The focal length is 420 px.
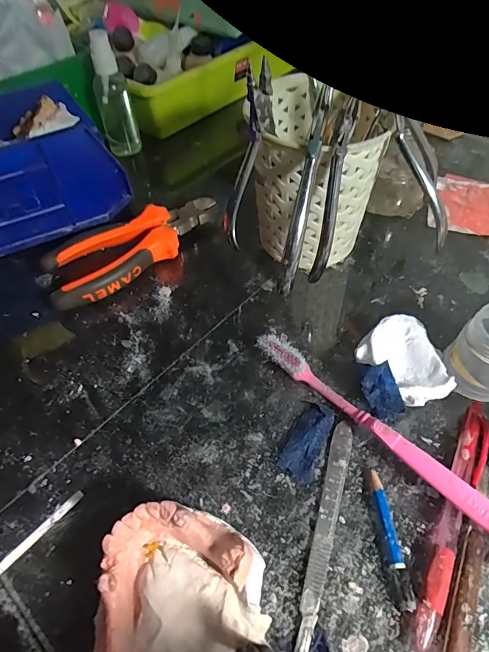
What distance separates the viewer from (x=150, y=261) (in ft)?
1.108

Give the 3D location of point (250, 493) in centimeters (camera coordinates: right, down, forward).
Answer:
(0.3, 9.5, 23.5)

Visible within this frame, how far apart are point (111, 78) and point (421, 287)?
347 mm

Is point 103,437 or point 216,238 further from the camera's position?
point 216,238

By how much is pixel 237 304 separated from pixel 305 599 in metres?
0.195

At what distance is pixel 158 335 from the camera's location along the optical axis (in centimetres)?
30.4

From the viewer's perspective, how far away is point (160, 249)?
335mm

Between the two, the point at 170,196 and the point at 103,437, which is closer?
the point at 103,437

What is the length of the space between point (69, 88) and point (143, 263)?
216 millimetres

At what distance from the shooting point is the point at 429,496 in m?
0.231

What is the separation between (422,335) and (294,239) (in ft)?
0.353

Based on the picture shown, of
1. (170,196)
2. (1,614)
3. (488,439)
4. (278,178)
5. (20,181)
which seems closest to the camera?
(1,614)

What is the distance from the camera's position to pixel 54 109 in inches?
13.37

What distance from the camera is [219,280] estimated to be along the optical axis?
1.109 ft

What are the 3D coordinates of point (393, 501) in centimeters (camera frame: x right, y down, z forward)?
(8.3, 9.8, 23.1)

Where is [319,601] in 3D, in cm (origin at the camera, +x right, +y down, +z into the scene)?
(3.6, 13.4, 20.2)

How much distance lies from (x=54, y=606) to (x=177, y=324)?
17.9 cm

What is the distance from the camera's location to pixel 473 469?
23.1cm

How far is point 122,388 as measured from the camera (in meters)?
0.279

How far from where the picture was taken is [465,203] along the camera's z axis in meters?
0.380

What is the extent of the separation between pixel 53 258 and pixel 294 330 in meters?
0.201

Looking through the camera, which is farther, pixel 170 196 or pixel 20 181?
pixel 170 196

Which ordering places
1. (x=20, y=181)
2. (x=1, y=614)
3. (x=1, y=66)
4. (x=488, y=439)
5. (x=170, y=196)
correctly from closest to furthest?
(x=1, y=614), (x=488, y=439), (x=20, y=181), (x=1, y=66), (x=170, y=196)
